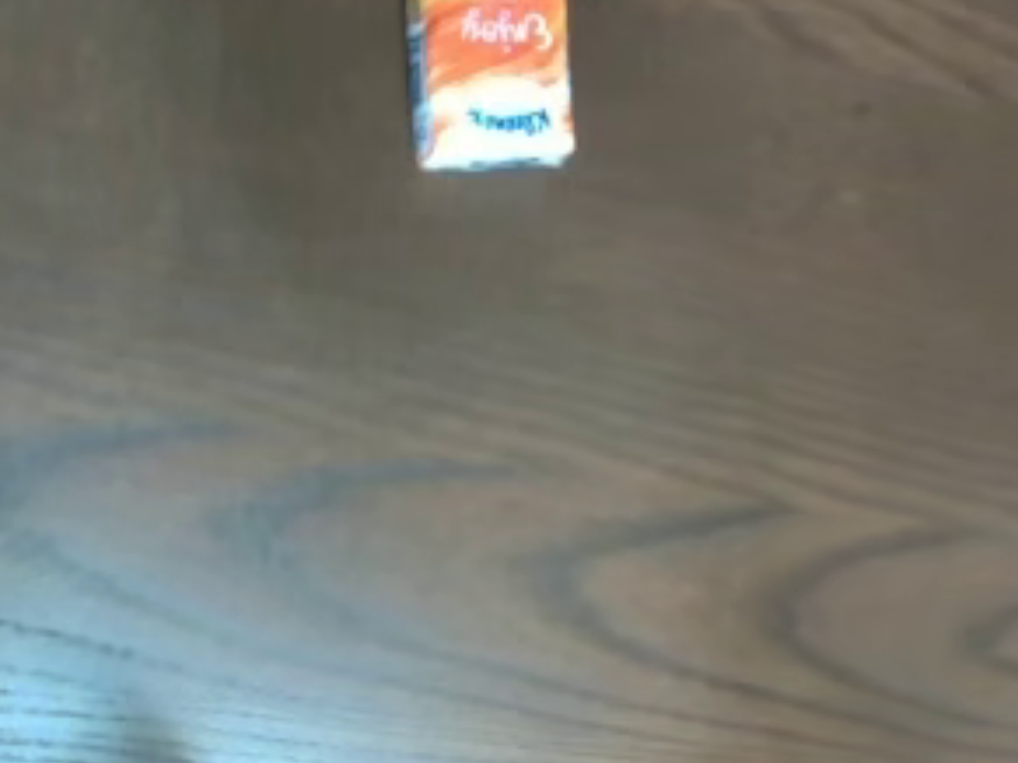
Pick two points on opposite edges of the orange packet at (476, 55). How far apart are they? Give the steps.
Physical size ≈ 5.3 cm
Edges: (410, 59), (564, 52)
Size in the image = sqrt((564 - 410)^2 + (59 - 52)^2) = 154 px
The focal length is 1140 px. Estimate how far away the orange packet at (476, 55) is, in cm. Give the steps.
Distance = focal length * physical size / size in the image = 1140 * 5.3 / 154 = 39.2 cm
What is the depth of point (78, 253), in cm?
38.8
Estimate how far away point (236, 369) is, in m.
0.402
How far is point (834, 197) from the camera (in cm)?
46.0
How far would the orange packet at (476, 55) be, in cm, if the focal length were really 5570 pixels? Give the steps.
Distance = focal length * physical size / size in the image = 5570 * 5.3 / 154 = 191.7 cm
